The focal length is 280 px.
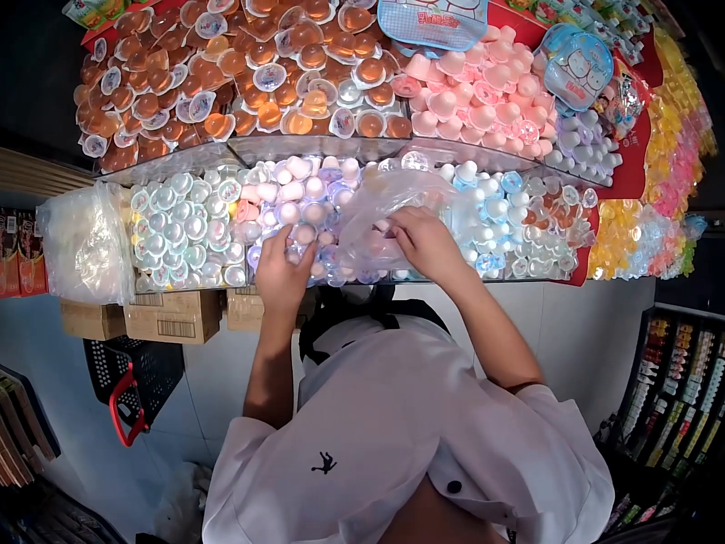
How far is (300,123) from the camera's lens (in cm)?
36.0

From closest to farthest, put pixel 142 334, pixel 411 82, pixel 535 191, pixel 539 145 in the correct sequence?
1. pixel 411 82
2. pixel 539 145
3. pixel 535 191
4. pixel 142 334

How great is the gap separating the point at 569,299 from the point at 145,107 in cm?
286.1

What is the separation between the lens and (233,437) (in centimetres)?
29.7

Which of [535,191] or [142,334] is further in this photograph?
[142,334]

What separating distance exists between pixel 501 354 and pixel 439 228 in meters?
0.21

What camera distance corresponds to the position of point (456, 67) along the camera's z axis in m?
0.33

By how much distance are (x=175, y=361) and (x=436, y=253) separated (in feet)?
4.94

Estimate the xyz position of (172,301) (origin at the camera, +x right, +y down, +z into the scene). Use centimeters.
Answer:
(-60.7, 9.6, 73.9)

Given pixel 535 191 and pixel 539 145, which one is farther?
pixel 535 191

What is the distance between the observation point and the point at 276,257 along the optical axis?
1.404ft

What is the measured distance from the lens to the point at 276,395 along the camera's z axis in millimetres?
414

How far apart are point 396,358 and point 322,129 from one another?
0.36 m

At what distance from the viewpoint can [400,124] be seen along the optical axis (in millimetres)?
397

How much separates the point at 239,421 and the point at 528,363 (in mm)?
450

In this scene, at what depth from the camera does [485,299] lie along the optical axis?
383mm

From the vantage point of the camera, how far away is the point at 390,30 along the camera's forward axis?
0.27m

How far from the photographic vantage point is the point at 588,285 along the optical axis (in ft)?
6.86

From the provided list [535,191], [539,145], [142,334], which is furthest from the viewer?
[142,334]

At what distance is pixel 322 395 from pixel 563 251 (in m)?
0.70

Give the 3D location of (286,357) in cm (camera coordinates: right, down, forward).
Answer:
(-13.0, 14.9, 45.3)

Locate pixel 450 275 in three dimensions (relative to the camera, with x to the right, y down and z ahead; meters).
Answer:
(0.129, 0.005, 0.395)

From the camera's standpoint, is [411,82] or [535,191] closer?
[411,82]
